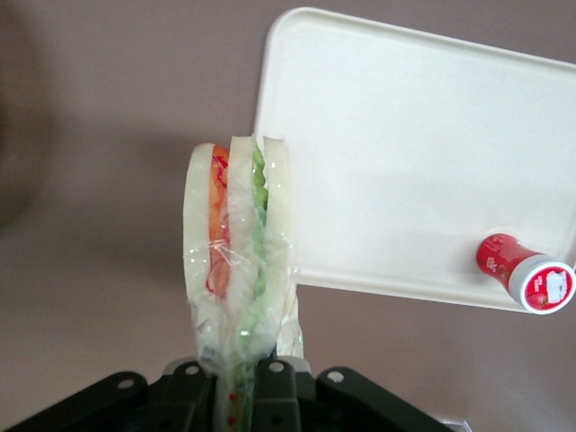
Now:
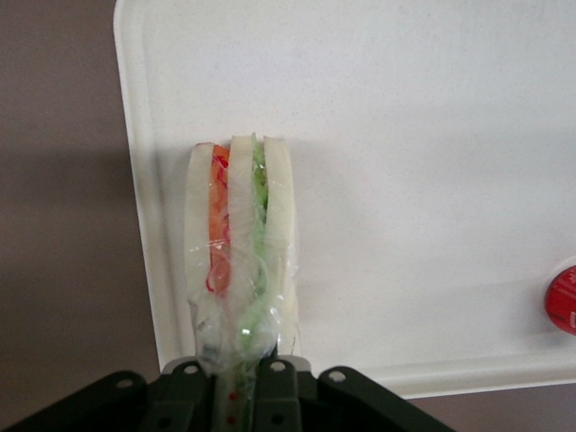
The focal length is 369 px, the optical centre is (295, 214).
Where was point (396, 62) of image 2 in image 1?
[416, 88]
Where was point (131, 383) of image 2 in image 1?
on the gripper
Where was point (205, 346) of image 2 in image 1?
on the gripper
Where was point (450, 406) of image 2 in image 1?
[405, 310]
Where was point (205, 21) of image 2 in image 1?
[315, 43]
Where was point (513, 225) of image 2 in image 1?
[466, 199]
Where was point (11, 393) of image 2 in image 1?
[145, 240]
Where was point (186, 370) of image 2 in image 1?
on the gripper
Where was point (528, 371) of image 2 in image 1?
[457, 296]
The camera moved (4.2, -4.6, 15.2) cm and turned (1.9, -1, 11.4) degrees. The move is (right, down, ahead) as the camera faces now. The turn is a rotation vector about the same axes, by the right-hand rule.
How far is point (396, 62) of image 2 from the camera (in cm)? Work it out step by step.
Match in image 1: (416, 88)
Lens distortion: small
With the camera's turn undone = (416, 88) rotated by (-1.9, 1, -11.4) degrees = (396, 79)
Disparity in y = 79 − 62 = 17 px
Pixels from centre = 79 − 214 = -135 px
Depth = (focal length × move down − pixels from centre × move ahead) ÷ disparity = (369 × (-4.6) − (-135) × 15.2) ÷ 17 = (-1697.4 − (-2052)) ÷ 17 = 354.6 ÷ 17 = 20.9 cm
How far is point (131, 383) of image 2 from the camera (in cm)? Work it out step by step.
Match in image 1: it moves with the camera, so can't triangulate
Depth ≈ 10.8 cm
